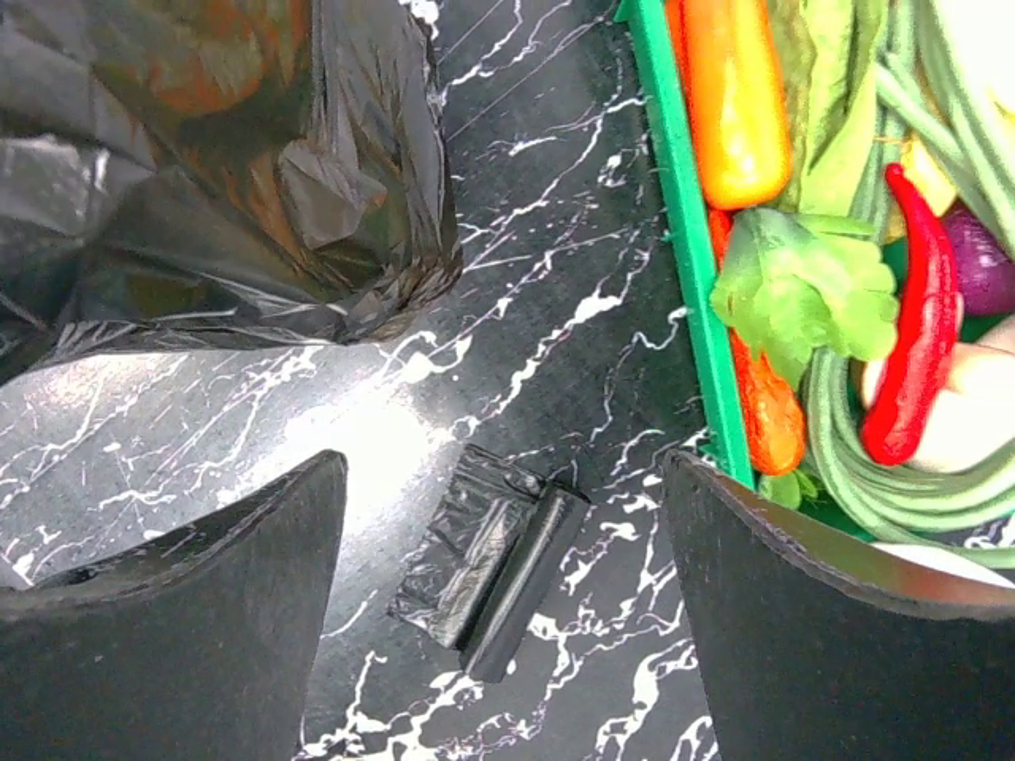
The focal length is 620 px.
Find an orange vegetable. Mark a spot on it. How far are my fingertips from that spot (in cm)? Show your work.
Where the fingertips would meet: pixel (506, 468), depth ≈ 14.9 cm
Orange vegetable: pixel (735, 80), depth ≈ 28.5 cm
Forward = object depth − fingertip depth = 28.5 − 14.9 = 13.6 cm
Right of the fingertips ≈ 10.4 cm
Down from the fingertips ≈ -16.2 cm
Distance = √(forward² + right² + down²) = √(13.6² + 10.4² + (-16.2)²) = 23.6 cm
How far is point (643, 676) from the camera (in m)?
0.39
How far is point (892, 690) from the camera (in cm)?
6.3
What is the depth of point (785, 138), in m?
0.29
